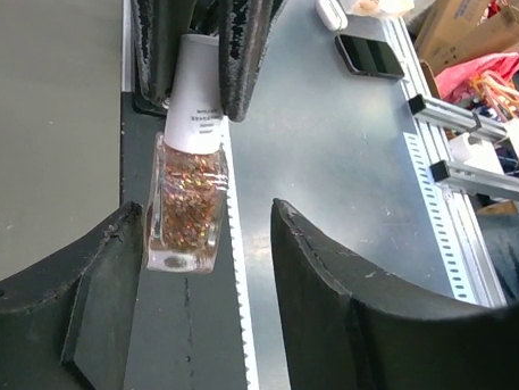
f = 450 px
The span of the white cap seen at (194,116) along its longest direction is thirty-one millimetres.
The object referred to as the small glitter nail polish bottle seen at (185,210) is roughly sixty-seven millimetres long.
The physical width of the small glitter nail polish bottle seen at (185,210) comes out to twenty millimetres.
